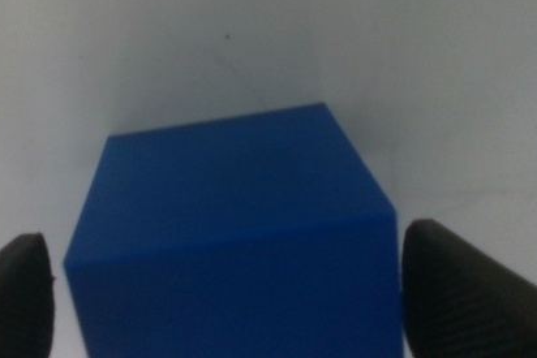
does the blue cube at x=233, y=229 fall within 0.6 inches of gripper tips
no

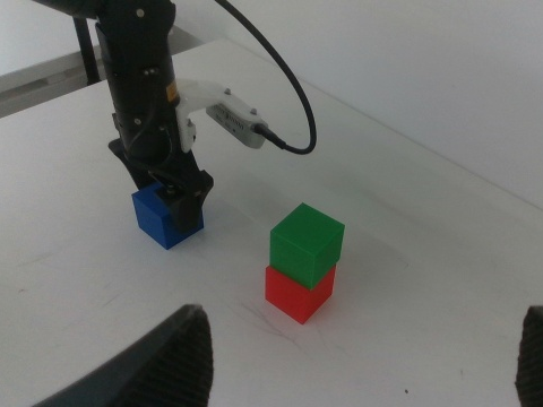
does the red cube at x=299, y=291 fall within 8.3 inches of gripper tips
no

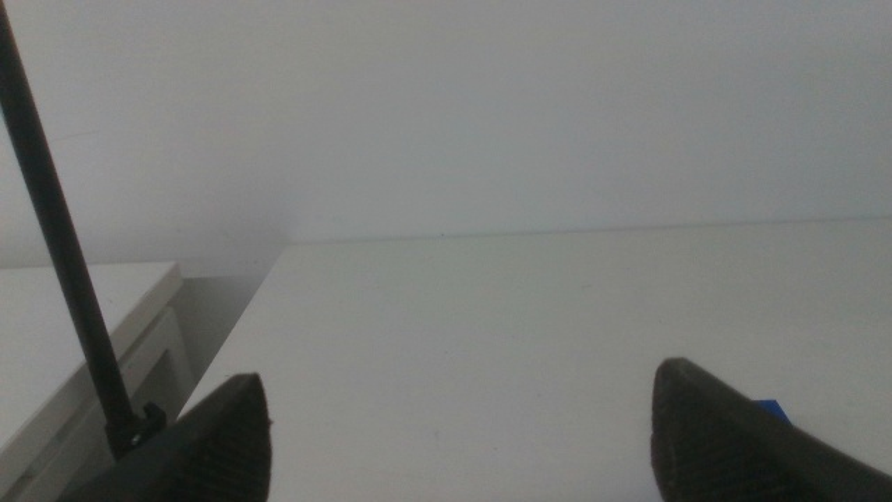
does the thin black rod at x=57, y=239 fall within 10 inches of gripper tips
no

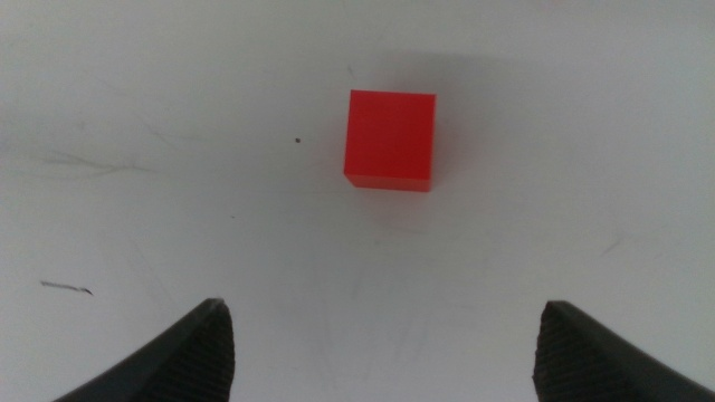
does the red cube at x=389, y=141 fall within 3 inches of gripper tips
no

